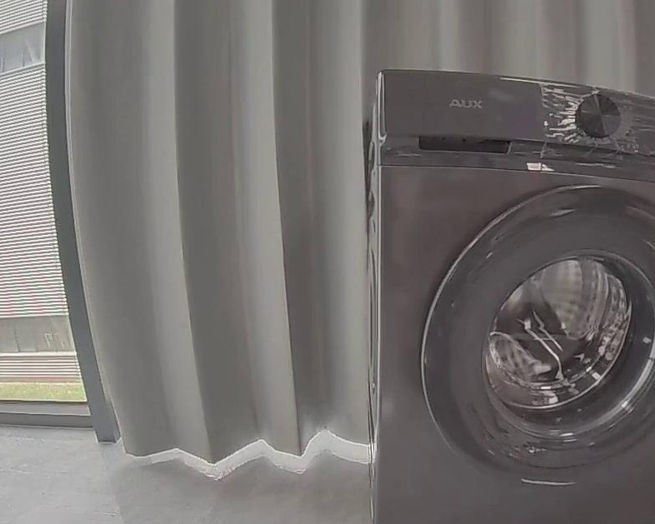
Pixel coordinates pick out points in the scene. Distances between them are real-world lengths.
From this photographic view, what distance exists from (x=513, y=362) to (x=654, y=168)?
1.238 feet

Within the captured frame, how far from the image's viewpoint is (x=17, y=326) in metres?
1.310

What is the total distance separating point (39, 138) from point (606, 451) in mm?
1558

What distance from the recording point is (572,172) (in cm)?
53.5

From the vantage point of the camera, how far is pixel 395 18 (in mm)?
918

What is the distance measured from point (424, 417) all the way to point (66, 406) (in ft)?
4.162

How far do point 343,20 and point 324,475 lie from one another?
106.7 centimetres

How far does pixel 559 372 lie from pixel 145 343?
93.3 centimetres

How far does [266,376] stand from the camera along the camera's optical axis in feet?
3.436

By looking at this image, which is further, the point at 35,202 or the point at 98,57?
the point at 35,202

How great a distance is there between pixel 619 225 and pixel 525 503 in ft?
1.586

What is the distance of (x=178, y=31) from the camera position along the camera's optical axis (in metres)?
0.873

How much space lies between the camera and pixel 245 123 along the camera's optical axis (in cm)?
94.7

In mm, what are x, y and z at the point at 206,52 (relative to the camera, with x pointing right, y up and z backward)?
(-269, 470, -917)

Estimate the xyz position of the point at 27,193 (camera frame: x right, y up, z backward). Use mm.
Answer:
(-908, 231, -1184)

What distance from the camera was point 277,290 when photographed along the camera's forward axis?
978mm

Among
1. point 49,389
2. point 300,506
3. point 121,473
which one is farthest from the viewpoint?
point 49,389

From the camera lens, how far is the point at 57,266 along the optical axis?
1232 millimetres

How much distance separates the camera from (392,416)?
2.013 feet

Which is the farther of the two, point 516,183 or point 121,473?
point 121,473

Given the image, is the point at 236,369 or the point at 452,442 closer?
the point at 452,442

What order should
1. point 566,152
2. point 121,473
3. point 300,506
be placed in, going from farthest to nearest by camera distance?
1. point 121,473
2. point 300,506
3. point 566,152

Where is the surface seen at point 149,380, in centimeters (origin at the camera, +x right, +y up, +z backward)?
(-46.2, -29.4, -104.6)
